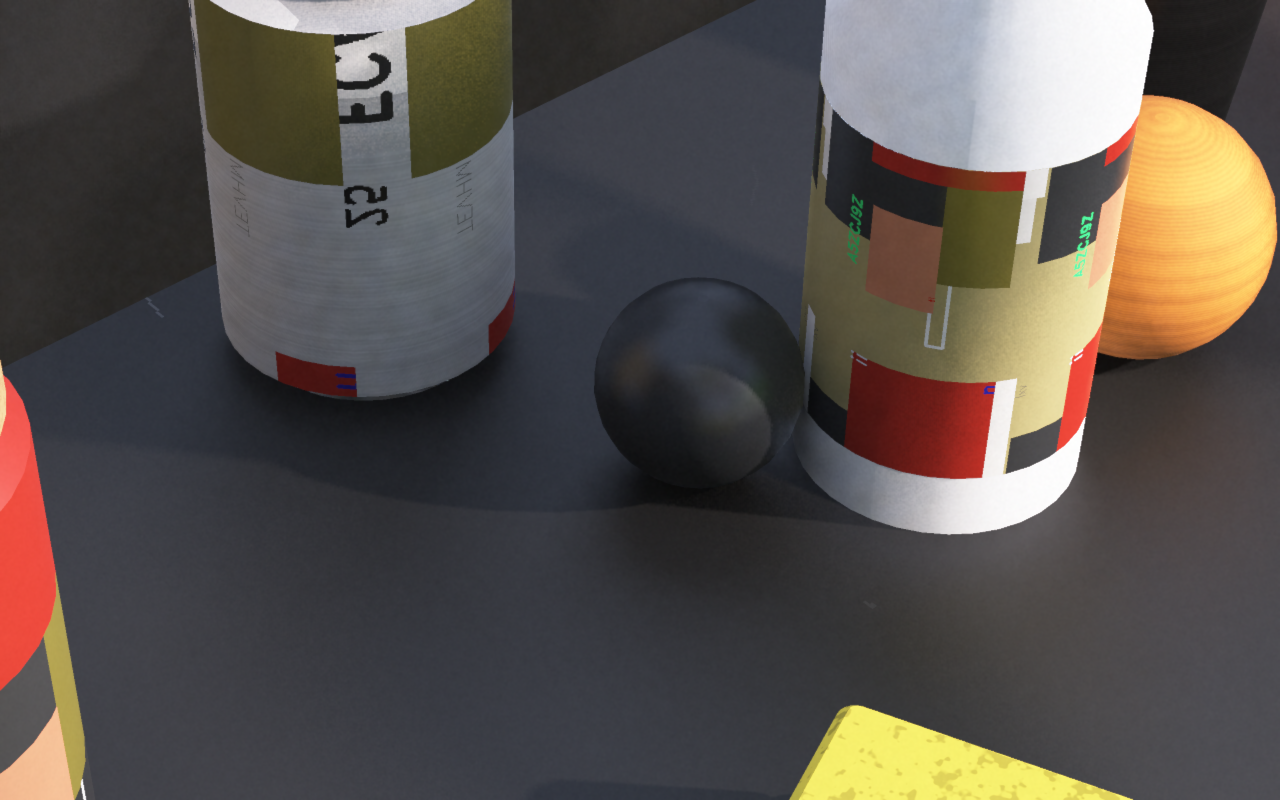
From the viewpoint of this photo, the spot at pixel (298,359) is 53 centimetres away.
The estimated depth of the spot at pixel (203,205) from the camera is 98 centimetres.
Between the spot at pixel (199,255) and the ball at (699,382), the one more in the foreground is the ball at (699,382).
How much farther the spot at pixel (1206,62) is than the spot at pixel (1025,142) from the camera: 14 centimetres.
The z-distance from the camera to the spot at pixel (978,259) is 47 centimetres.
